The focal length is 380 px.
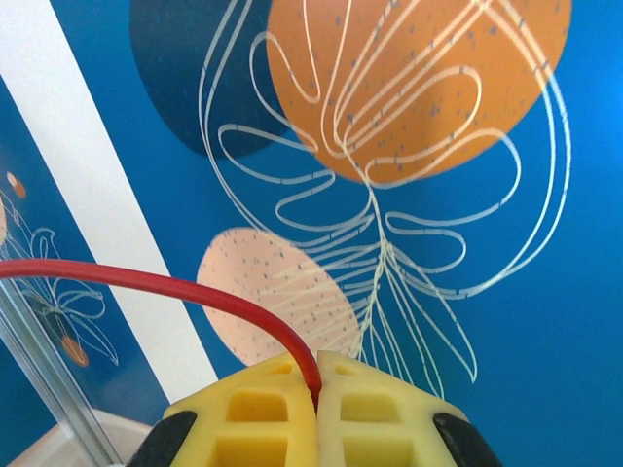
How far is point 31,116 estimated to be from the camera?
0.39m

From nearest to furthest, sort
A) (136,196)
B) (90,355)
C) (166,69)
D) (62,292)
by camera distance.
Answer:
(166,69), (136,196), (62,292), (90,355)

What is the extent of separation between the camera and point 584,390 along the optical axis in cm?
24.0

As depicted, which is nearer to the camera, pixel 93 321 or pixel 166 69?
pixel 166 69

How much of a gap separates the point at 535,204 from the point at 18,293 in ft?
2.30

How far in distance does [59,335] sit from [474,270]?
0.63 meters

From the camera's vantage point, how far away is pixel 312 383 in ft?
0.24

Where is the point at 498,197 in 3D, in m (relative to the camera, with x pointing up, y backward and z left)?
(0.020, -0.216, -0.107)

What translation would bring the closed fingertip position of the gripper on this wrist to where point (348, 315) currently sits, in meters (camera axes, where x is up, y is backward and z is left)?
(-0.032, -0.212, -0.030)

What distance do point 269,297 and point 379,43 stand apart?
0.22 meters

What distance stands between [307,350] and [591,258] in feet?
0.65

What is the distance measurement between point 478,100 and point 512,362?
0.568ft

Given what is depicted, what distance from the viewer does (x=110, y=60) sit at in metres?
0.31

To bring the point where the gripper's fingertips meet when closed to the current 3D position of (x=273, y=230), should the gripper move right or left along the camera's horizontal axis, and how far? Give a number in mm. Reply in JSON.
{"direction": "left", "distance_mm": 30}

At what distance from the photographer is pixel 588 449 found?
0.842 ft

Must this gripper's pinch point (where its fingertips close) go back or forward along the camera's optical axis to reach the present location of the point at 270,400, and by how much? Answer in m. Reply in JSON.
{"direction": "back", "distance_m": 0.022}

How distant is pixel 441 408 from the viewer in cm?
6.6

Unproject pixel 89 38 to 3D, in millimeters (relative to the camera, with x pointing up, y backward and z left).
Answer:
(159, -309, 180)

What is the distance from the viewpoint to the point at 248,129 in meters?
0.28

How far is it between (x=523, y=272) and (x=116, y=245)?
1.279 ft

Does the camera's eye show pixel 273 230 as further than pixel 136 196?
No

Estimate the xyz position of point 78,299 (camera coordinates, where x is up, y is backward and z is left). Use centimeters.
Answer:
(-8.9, -51.5, 31.4)

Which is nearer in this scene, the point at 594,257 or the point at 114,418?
the point at 594,257

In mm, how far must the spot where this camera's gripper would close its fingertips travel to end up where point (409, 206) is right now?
169

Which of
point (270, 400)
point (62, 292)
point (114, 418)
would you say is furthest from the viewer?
point (114, 418)

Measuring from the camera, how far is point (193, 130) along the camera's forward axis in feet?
0.98

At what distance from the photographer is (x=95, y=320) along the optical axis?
0.52 meters
